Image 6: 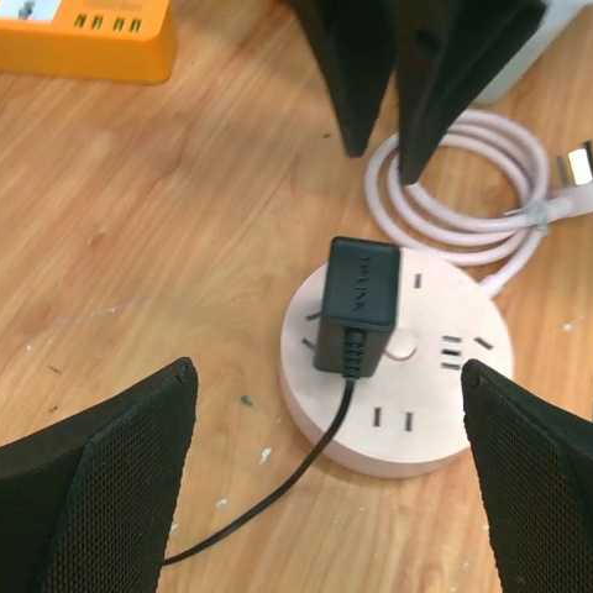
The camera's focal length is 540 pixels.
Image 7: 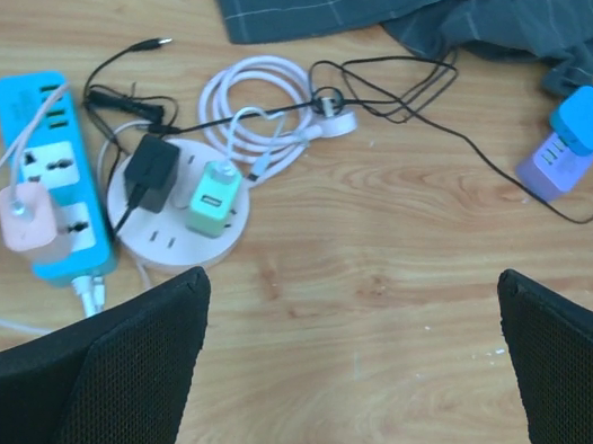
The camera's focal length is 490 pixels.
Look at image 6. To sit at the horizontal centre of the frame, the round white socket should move left.
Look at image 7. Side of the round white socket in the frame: left.
